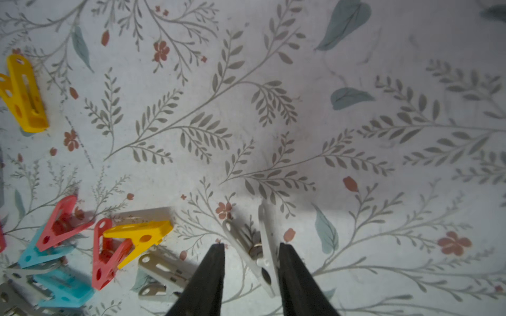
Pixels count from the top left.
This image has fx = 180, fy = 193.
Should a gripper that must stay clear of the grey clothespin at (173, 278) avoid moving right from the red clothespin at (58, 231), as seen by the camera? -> yes
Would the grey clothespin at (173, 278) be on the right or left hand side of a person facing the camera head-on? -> right
